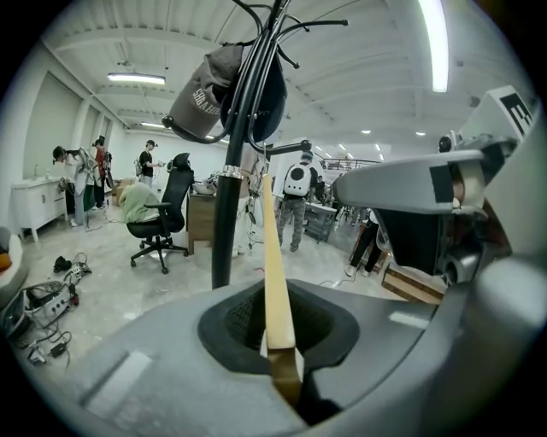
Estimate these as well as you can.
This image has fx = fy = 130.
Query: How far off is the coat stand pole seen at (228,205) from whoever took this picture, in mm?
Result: Approx. 256 mm.
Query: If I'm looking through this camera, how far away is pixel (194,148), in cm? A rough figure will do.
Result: Approx. 408 cm.
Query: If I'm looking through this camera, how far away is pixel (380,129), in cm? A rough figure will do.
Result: Approx. 214 cm.
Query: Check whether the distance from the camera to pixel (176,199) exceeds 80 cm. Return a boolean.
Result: True
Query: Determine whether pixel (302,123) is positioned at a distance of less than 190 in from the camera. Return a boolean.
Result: True
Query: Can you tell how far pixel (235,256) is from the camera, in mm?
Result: Approx. 1606 mm.
